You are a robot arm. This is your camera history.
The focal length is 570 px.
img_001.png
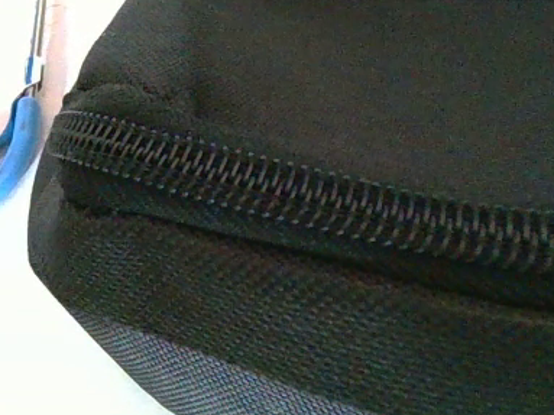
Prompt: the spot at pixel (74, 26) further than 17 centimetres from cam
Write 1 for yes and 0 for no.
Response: 1

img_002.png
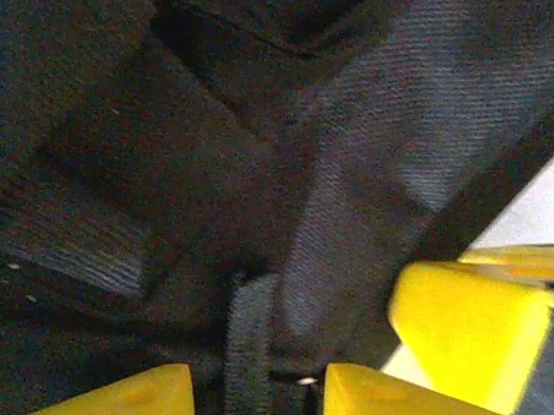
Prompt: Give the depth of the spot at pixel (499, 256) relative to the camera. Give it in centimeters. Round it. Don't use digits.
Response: Thirteen centimetres.

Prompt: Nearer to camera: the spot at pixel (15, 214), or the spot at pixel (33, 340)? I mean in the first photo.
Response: The spot at pixel (33, 340).

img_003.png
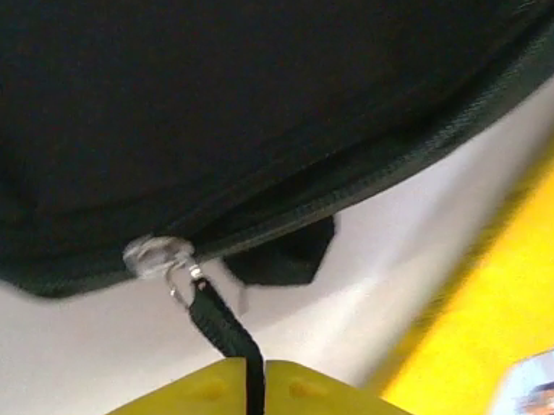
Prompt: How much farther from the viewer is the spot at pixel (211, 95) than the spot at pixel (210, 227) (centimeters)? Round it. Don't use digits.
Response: Two centimetres.

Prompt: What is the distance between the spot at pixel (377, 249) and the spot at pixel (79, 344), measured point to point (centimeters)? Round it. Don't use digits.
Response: Eleven centimetres.

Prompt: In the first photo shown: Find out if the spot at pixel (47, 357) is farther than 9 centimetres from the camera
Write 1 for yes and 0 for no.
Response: 1

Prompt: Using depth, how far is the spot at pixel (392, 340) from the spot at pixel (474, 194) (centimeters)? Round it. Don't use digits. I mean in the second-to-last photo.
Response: Four centimetres.

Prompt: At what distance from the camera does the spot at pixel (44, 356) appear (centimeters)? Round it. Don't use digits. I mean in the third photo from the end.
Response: Sixteen centimetres.

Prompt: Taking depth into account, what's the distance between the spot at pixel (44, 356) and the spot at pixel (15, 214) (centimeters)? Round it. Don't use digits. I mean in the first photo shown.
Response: Five centimetres.

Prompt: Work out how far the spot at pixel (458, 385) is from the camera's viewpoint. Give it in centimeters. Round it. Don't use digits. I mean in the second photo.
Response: Eleven centimetres.

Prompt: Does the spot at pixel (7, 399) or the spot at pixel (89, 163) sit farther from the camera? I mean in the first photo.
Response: The spot at pixel (7, 399).

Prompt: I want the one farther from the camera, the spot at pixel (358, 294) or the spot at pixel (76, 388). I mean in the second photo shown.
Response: The spot at pixel (358, 294).

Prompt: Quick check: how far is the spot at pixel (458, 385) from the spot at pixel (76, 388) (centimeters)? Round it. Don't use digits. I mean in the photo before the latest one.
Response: Seven centimetres.

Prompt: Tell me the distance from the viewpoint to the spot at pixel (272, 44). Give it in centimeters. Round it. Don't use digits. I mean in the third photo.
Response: Seventeen centimetres.

